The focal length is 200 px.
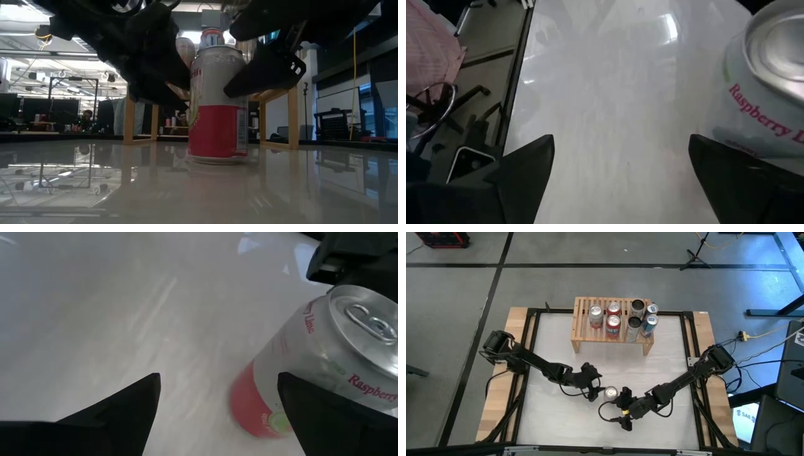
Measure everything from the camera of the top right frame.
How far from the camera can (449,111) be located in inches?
59.93

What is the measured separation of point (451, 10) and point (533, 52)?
2.844 metres

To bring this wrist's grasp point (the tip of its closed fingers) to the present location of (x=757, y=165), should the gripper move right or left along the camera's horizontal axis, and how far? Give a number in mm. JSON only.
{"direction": "right", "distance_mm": 42}

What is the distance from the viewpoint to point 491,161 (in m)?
0.214

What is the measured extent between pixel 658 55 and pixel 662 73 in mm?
26

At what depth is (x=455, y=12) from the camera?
2375mm

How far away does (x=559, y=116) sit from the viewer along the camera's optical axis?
23.2 cm

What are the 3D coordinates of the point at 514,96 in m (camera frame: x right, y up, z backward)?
(-0.121, 0.020, -0.269)

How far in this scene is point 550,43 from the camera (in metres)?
0.301

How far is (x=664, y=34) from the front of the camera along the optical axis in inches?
9.70

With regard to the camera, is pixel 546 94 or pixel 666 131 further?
pixel 546 94

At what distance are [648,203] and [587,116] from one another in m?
0.105

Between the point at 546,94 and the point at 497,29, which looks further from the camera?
the point at 497,29

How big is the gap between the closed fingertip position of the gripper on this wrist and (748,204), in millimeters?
57

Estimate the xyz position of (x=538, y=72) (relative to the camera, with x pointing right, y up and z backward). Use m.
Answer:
(-0.092, 0.055, -0.279)

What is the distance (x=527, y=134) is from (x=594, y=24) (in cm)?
17.9

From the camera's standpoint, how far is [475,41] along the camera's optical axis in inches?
82.29

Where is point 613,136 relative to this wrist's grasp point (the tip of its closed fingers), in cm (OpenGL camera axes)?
(-0.2, -0.6, -9.1)

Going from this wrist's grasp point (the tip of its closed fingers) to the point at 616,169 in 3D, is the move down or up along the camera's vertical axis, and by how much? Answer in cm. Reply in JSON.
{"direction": "down", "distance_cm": 3.4}

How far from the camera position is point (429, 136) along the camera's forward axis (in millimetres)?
1510

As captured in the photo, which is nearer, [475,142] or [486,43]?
[475,142]

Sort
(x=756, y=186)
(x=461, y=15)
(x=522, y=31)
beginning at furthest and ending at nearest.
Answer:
(x=461, y=15), (x=522, y=31), (x=756, y=186)

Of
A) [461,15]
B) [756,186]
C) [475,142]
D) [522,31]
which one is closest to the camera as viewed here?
[756,186]

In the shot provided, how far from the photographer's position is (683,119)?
18.9 centimetres

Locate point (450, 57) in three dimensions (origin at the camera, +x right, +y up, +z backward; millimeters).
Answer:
(-1539, 541, -1993)

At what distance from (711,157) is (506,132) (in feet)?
0.738

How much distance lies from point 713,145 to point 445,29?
268.2 centimetres
